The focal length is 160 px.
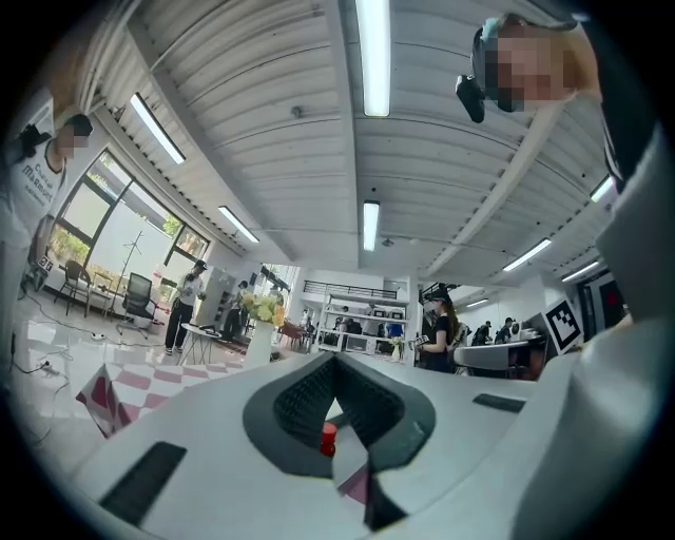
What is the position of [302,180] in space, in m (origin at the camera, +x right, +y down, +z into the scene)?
(-0.557, -1.325, 2.172)

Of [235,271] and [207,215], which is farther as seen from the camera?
[235,271]

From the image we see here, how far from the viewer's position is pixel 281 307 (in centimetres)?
54.6

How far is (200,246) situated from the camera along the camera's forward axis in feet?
11.901

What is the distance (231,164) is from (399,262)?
4.137 metres

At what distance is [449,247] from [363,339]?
259.9 cm

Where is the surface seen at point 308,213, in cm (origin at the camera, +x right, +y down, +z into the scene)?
(-58.2, -105.2, 287.5)

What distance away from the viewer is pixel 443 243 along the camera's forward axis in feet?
9.176

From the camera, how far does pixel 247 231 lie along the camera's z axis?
3068mm

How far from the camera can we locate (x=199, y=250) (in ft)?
11.866

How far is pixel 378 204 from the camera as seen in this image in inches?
74.87

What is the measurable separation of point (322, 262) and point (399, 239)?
2277mm

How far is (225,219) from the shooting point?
348.7cm

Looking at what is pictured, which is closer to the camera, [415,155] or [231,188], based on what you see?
[415,155]

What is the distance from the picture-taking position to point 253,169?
6.630 ft

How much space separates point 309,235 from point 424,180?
256.1 cm

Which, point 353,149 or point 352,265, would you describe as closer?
point 353,149
